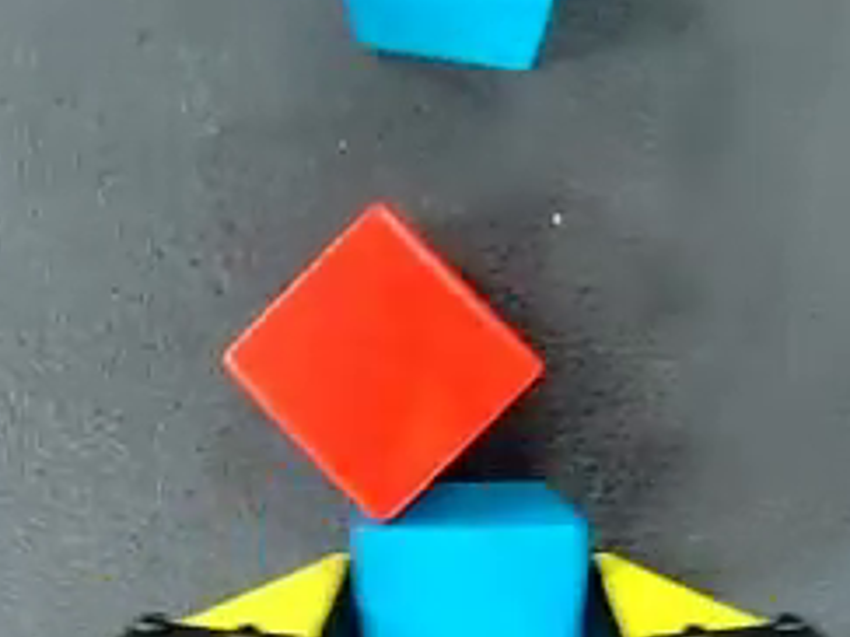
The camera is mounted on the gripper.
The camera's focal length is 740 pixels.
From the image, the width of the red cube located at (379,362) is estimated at 0.03m.
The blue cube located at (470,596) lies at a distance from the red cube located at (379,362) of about 0.03m.
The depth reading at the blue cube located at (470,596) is 0.09m.
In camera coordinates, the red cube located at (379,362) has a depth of 0.09m.
